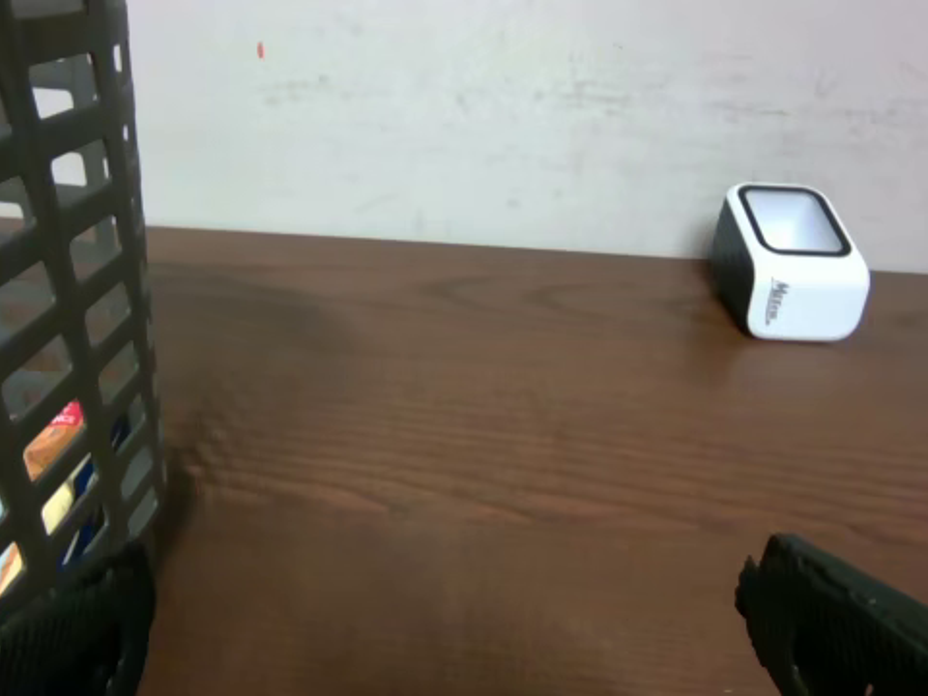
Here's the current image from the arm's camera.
[request] Compared to 90 mm, is the white barcode scanner wider? Format: JSON
[reply] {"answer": true}
